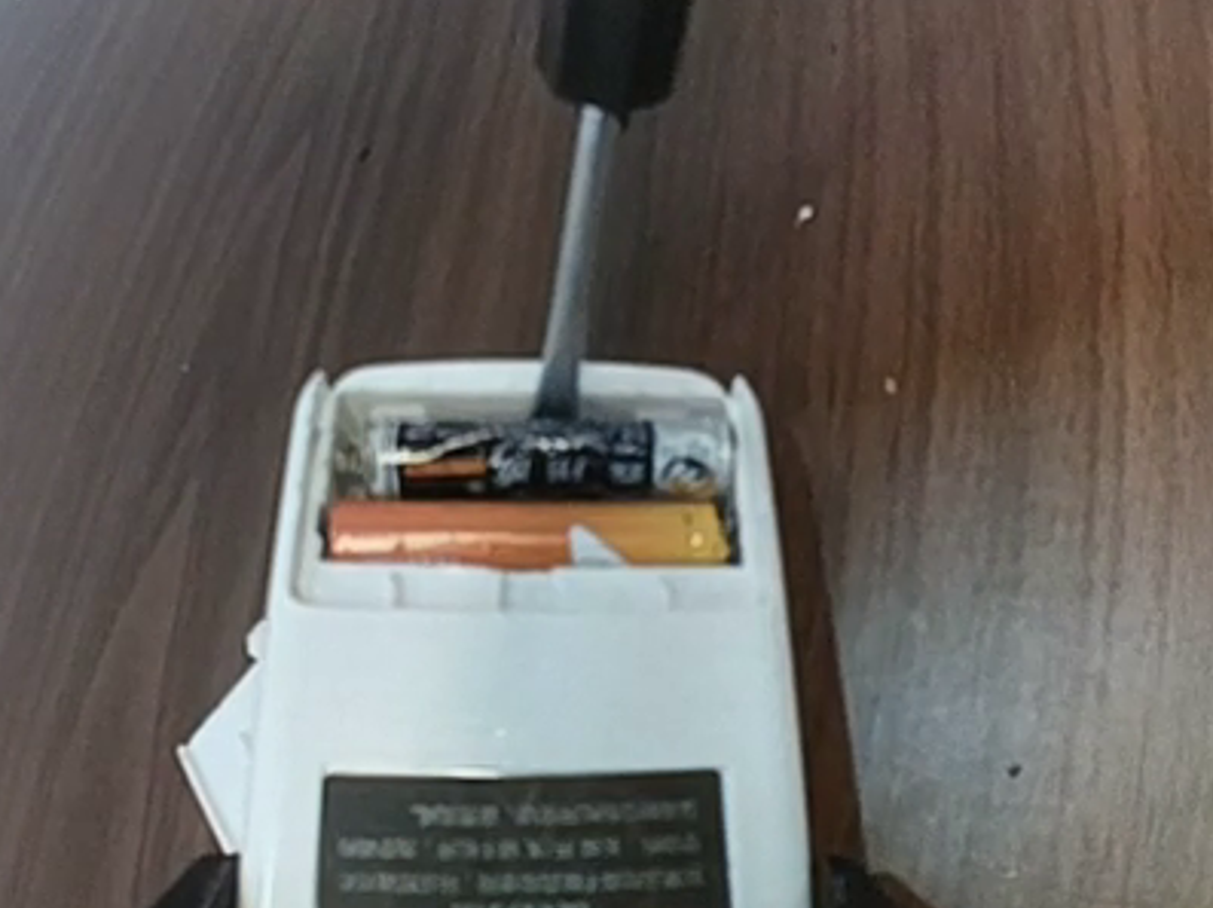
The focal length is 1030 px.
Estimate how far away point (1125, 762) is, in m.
0.09
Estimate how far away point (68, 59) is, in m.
0.36
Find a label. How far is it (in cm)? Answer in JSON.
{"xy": [435, 866], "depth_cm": 8.4}
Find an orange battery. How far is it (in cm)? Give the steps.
Location: (481, 533)
Edge pixels: (328, 533), (725, 537)
Apparent span = √((725 - 328)² + (537 - 533)²) = 397 px
Real span ≈ 4.2 cm
Depth = focal length · real span / apparent span = 1030 · 4.2 / 397 = 10.9 cm
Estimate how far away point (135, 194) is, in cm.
26.2
